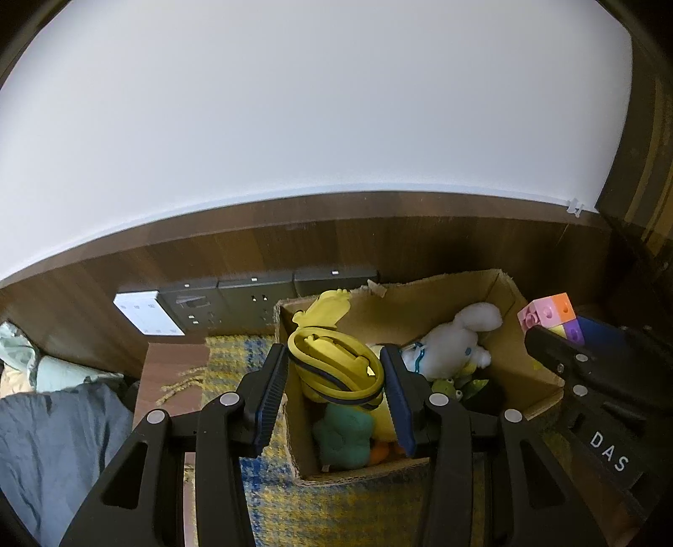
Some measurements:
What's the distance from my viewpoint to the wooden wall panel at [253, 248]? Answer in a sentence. The camera sees the wooden wall panel at [253, 248] at a depth of 22.5 centimetres.
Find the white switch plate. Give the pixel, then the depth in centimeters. [147, 314], 25.5 centimetres
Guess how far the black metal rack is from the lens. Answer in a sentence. This image doesn't seem to have a black metal rack in it.
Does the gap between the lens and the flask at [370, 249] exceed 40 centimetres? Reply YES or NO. I don't see the flask anywhere in the frame.
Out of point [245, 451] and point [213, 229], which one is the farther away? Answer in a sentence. Of point [245, 451] and point [213, 229], the one sitting further away is point [213, 229].
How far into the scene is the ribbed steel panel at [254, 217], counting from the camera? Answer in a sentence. I can't answer that: there isn't a ribbed steel panel in the photo.
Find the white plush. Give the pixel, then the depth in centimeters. [459, 341], 23.3 centimetres
